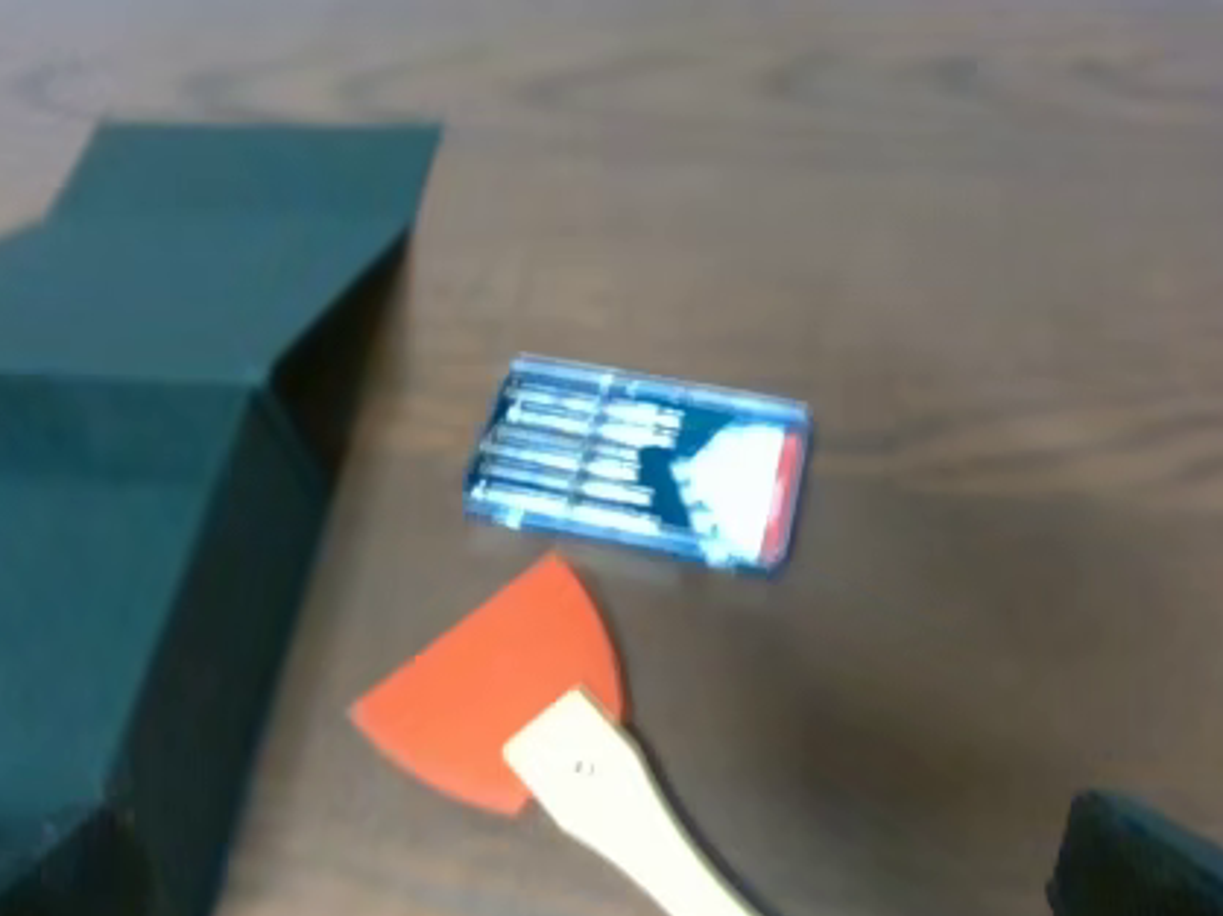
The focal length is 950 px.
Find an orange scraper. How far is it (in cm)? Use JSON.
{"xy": [495, 715], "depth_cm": 33.5}
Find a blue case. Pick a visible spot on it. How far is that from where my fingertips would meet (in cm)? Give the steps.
Where the fingertips would meet: pixel (591, 871), depth ≈ 9.5 cm
Blue case: pixel (650, 463), depth ≈ 38.5 cm
Forward = object depth - fingertip depth = 38.5 - 9.5 = 29.0 cm
Right of the fingertips ≈ 2.3 cm
Down from the fingertips ≈ -5.9 cm
Straight-line distance = √(forward² + right² + down²) = √(29.0² + 2.3² + (-5.9)²) = 29.7 cm
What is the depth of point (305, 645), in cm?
36.2
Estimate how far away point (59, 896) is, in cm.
8.2
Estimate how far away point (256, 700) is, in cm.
33.5
